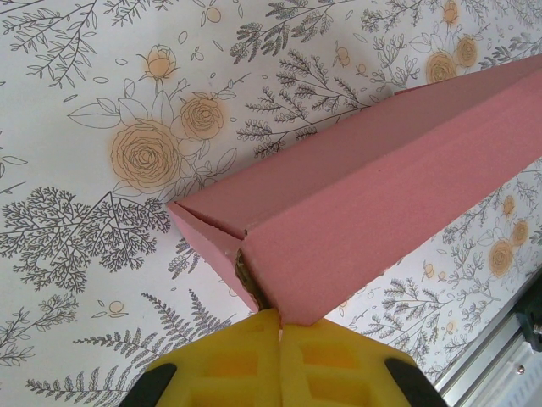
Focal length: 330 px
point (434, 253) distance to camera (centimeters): 30.3
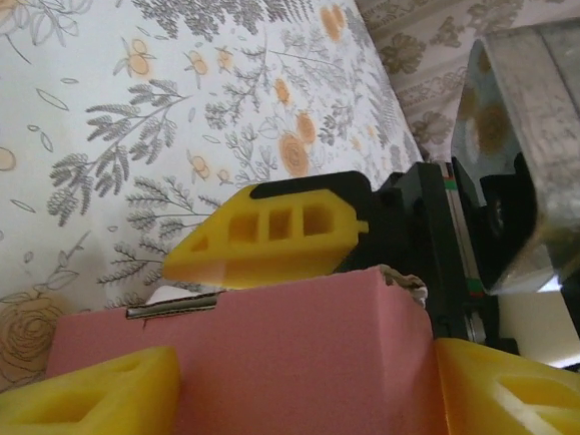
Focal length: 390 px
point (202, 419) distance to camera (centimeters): 8.9
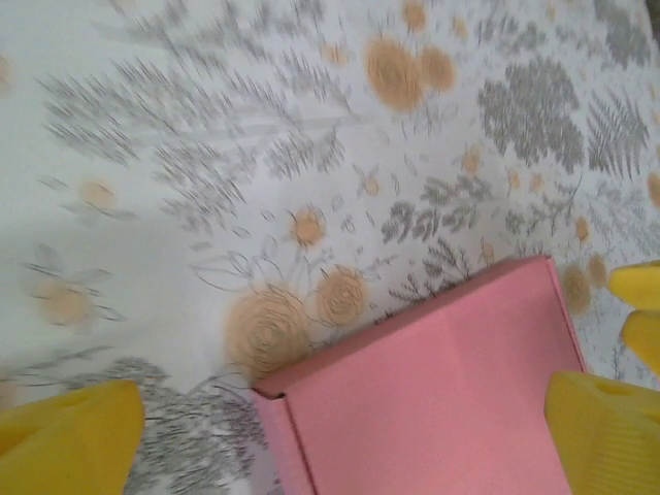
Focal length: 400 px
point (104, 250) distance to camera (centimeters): 15.0
